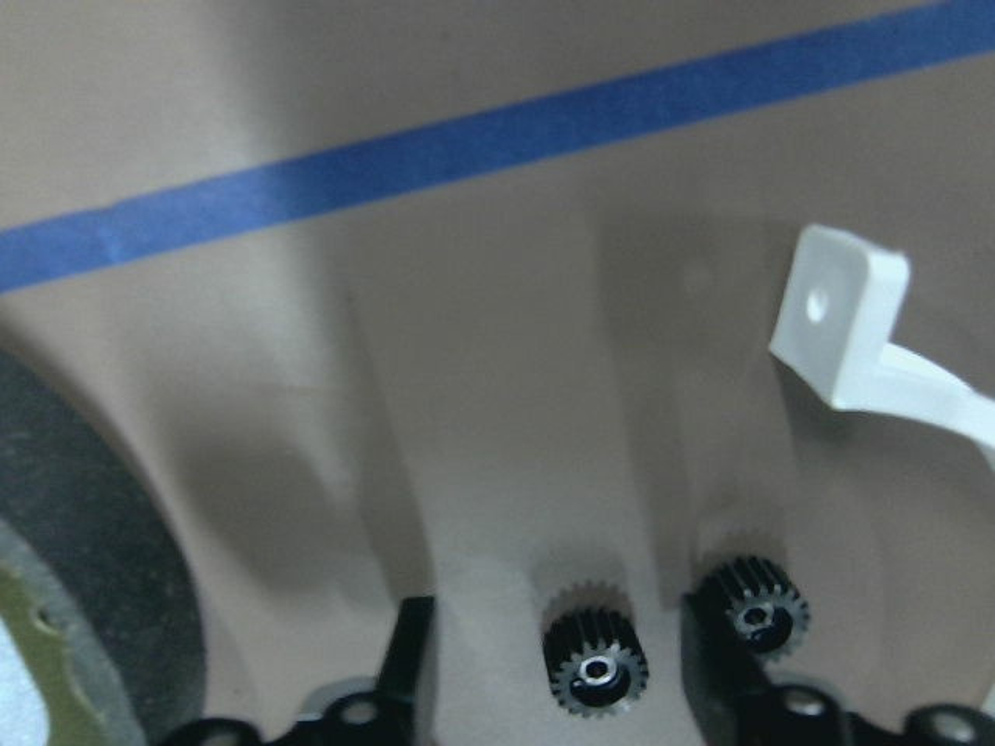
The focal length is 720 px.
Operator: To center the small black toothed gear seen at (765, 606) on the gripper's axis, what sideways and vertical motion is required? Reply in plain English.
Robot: Roughly 43 millimetres right and 10 millimetres up.
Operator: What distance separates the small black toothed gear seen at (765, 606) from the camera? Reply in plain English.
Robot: It's about 152 millimetres away.
